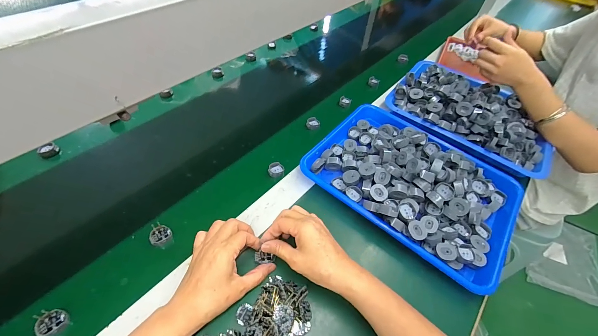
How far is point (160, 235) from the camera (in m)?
0.387
